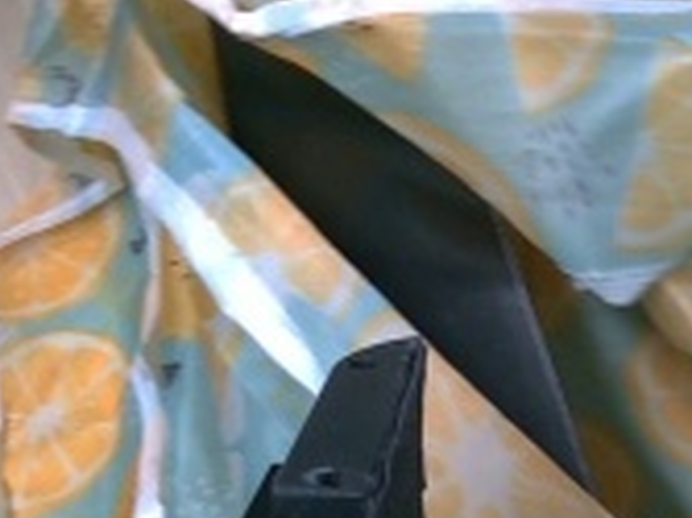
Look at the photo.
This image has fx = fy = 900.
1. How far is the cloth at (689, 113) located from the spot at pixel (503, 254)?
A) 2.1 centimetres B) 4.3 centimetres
B
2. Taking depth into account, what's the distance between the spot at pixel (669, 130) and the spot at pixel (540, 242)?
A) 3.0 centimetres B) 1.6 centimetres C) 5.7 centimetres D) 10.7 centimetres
A
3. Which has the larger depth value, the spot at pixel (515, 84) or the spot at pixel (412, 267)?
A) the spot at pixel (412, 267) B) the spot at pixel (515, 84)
A
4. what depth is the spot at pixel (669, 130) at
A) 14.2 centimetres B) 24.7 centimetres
A
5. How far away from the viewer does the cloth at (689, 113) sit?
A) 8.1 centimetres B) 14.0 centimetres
B
